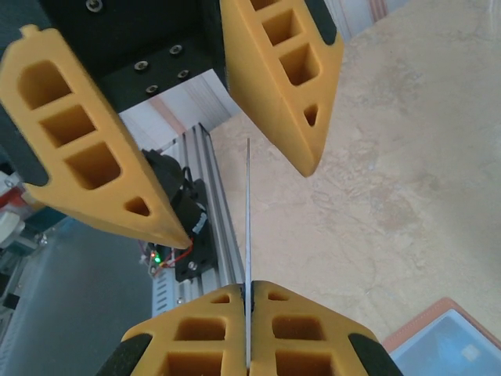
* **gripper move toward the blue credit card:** 161 mm right / 154 mm down / 96 mm forward.
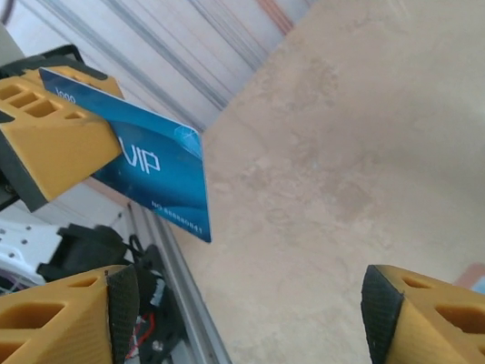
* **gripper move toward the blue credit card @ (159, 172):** 34 mm left / 5 mm up / 47 mm forward.
